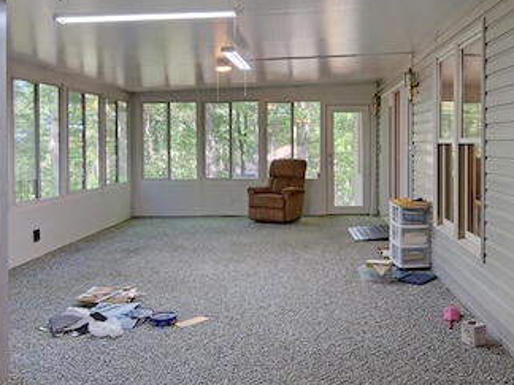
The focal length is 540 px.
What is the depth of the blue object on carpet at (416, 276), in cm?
514.1
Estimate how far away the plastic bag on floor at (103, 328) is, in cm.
367.4
